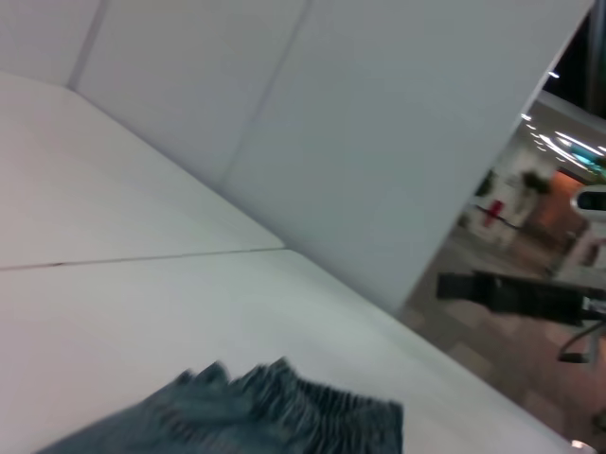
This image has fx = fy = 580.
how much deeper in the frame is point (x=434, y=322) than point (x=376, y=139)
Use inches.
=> My estimate is 84.0 inches.
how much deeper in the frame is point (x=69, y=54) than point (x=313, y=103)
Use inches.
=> My estimate is 6.6 inches.
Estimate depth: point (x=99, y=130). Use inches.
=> Approximately 39.9 inches.
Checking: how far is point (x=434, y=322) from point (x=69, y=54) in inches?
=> Roughly 93.5 inches in a straight line.
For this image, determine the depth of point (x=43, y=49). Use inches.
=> About 40.9 inches.
